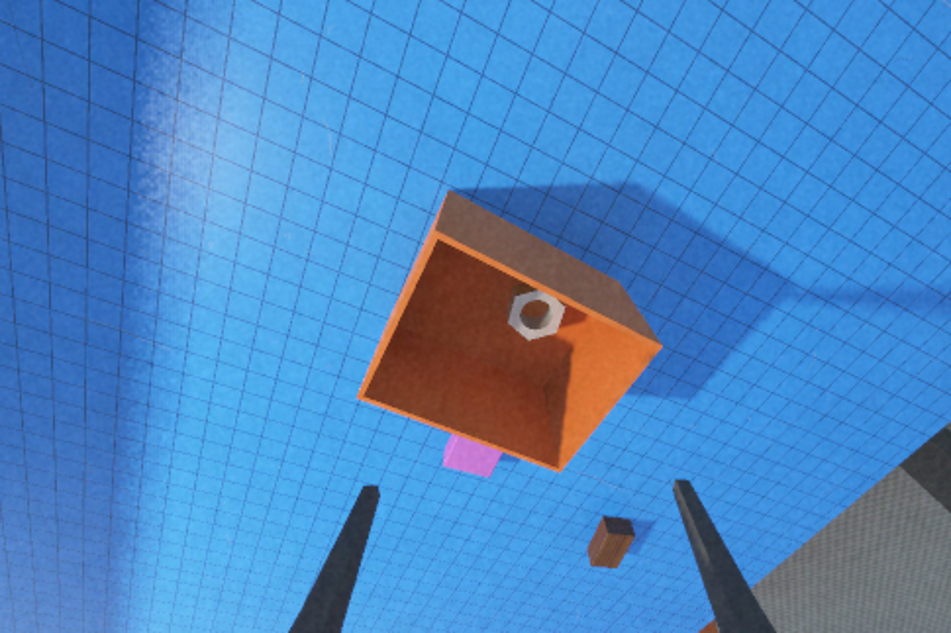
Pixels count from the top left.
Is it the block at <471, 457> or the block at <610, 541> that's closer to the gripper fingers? The block at <471, 457>.
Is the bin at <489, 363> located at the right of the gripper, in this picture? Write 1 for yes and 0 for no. 0
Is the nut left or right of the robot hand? Right.
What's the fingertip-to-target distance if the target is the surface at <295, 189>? 21.3 cm.
